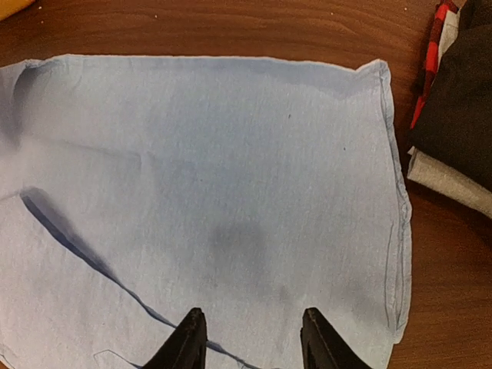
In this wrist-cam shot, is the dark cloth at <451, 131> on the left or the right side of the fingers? right
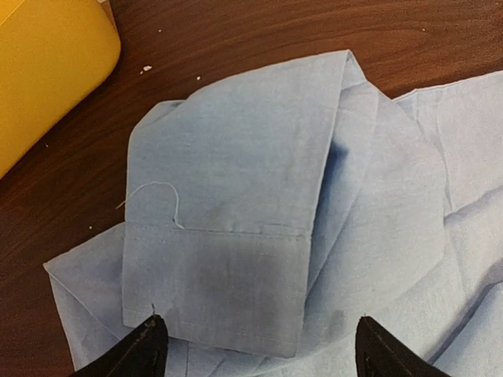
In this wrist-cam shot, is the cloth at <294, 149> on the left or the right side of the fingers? right
